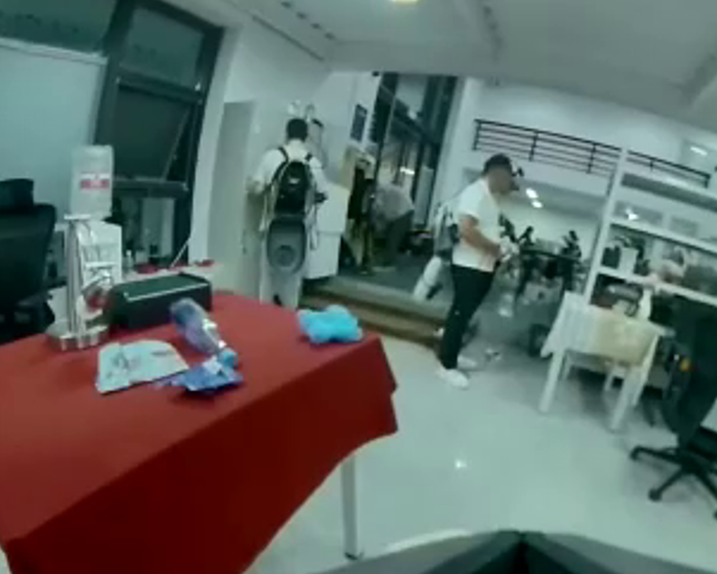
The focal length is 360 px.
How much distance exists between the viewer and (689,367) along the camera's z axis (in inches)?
44.58

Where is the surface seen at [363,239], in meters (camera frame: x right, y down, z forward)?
(0.053, -0.618, 4.921)

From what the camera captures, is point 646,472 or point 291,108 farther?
point 291,108

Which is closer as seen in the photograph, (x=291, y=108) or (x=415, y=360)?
(x=415, y=360)

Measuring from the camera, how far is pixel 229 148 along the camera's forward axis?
3.27 m

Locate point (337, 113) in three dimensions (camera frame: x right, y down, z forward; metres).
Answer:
(-0.357, -2.136, 4.611)

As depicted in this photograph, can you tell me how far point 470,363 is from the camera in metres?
2.78

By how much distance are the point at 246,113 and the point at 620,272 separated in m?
3.33

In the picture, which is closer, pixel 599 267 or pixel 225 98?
pixel 599 267

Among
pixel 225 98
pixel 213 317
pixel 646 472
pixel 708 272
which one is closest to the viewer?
pixel 213 317

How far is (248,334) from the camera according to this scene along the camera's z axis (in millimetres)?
872

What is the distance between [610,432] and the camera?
1.77 metres

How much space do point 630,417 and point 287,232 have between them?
301.6 centimetres

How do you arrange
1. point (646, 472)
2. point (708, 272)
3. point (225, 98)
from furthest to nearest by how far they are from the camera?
point (225, 98), point (708, 272), point (646, 472)

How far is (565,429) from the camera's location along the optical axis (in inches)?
72.30

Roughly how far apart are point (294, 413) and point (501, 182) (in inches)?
94.60

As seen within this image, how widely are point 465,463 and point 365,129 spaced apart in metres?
4.78

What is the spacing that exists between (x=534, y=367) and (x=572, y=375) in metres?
0.37

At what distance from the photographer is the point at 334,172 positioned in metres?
4.21

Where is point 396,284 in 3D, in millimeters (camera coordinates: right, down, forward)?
(432, -33, 4298)

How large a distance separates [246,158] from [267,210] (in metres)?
0.56

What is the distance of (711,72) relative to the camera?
1.76m

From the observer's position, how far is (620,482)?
4.274 feet
